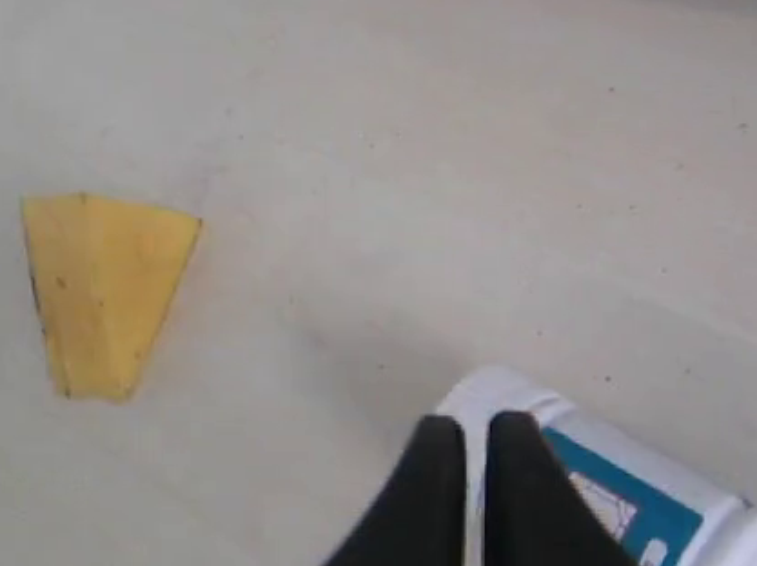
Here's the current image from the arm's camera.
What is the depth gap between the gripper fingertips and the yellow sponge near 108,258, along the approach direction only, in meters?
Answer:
Roughly 0.168 meters.
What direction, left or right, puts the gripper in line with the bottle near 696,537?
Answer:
Right.
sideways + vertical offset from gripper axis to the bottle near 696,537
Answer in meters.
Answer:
Right by 0.040 meters / down by 0.036 meters.
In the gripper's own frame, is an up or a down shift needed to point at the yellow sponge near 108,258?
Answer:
Down.
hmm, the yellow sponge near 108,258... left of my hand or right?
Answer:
Left.
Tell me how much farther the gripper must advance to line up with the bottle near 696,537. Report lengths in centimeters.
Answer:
Roughly 3.2 centimeters.
